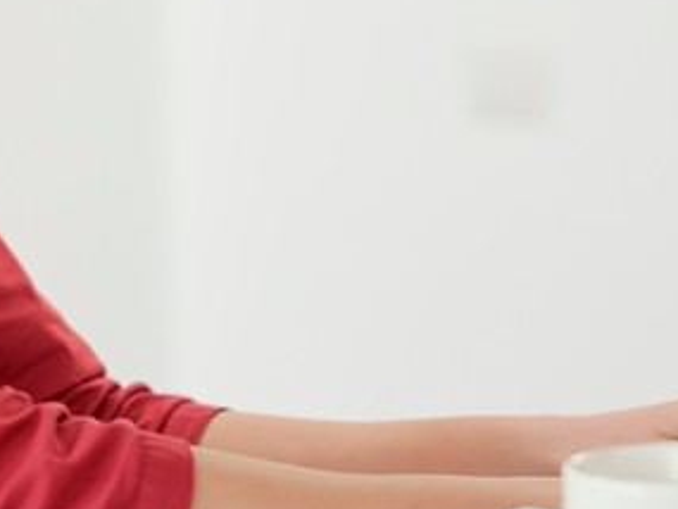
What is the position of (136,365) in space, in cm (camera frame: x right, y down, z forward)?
(-27, 15, 330)

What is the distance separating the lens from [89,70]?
3237 millimetres

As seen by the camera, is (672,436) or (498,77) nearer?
(672,436)

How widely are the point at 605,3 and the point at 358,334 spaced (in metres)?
0.56

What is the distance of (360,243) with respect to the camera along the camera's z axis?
3246 mm

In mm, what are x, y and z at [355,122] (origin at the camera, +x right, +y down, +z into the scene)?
(22, -170, 3229)

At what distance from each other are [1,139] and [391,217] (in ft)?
1.66

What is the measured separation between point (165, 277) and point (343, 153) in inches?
12.1

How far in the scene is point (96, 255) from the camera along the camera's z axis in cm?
327

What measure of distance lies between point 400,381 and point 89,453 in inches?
86.7

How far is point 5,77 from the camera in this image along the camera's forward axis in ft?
10.3

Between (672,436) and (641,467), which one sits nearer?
(641,467)

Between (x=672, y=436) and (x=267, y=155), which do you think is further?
(x=267, y=155)

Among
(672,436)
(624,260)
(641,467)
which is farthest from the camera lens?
(624,260)

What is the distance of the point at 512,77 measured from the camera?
313cm

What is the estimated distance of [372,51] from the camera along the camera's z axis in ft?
10.5

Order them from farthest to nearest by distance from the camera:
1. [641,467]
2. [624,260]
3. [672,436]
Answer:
1. [624,260]
2. [672,436]
3. [641,467]

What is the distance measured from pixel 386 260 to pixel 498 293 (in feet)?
0.53

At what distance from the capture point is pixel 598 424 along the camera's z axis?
4.31 feet

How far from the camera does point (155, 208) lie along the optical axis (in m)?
3.33

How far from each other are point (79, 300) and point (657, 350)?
75 cm

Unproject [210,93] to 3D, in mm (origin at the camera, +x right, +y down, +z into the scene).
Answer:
(-168, -210, 3291)

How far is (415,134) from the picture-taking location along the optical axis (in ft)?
10.5
